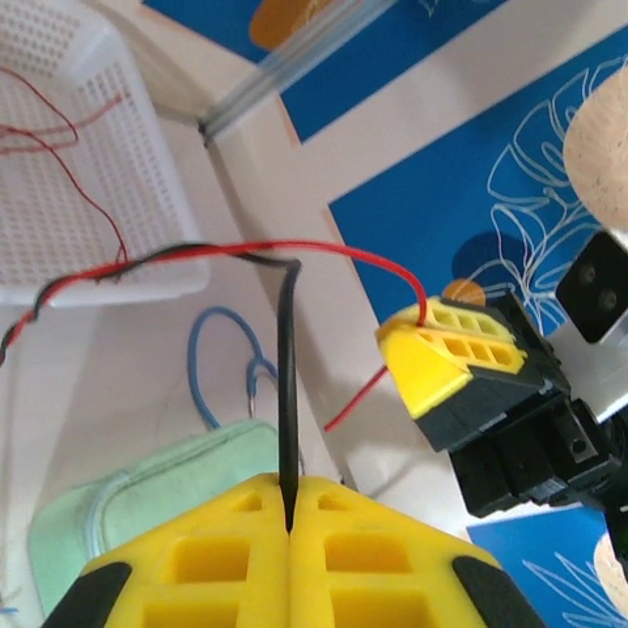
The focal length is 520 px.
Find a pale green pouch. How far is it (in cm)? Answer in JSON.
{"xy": [109, 510], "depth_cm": 37.4}
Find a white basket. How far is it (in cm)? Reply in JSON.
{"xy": [25, 229], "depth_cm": 51.0}
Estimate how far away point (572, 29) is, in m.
0.637
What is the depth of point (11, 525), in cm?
40.2
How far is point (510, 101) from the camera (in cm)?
68.1
